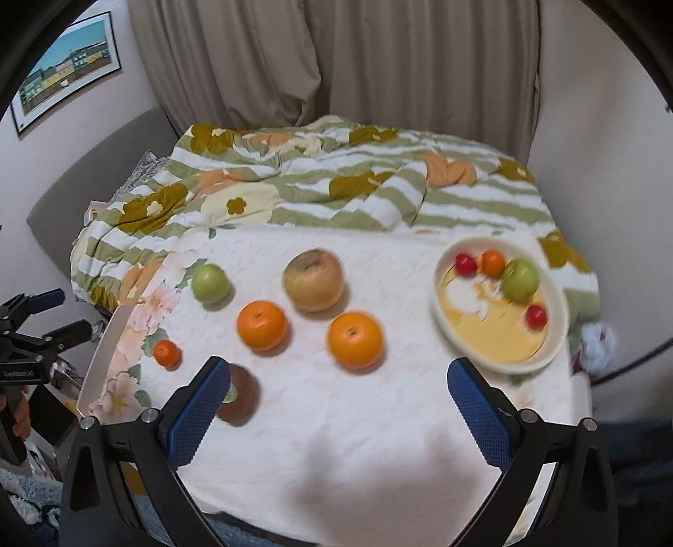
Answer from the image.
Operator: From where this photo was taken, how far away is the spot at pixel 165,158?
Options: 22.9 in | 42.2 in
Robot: 42.2 in
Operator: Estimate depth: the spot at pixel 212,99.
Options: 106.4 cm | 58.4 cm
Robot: 106.4 cm
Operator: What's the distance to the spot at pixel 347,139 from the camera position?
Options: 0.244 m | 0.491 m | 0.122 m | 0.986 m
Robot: 0.986 m
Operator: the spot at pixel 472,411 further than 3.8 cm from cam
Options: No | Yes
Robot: Yes
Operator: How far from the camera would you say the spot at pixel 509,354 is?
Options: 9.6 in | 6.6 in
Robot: 9.6 in
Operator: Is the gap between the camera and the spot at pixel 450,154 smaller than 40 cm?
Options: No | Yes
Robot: No
